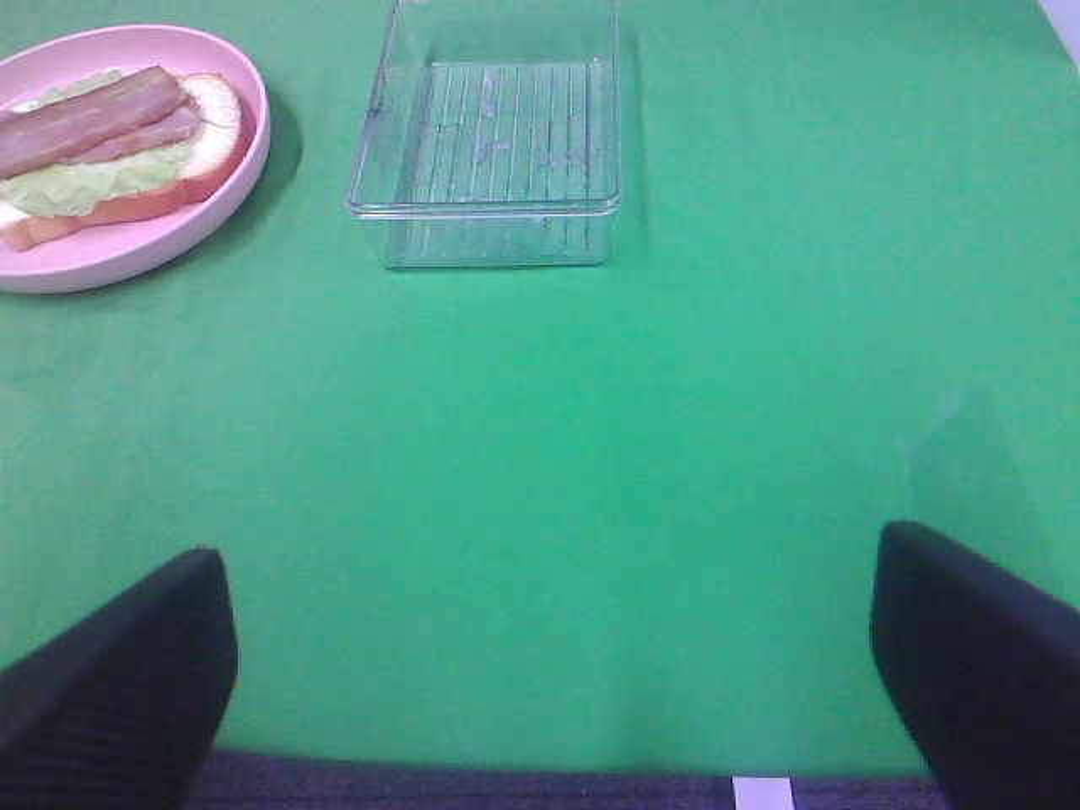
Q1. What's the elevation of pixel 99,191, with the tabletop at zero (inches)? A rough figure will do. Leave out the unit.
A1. 1

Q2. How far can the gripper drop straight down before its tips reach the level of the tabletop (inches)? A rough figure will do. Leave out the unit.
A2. 8

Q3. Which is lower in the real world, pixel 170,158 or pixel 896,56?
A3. pixel 896,56

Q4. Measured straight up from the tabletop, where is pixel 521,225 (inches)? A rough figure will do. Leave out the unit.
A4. 1

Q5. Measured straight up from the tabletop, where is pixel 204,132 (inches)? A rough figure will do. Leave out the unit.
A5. 1

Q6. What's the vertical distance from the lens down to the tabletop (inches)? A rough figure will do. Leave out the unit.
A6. 13

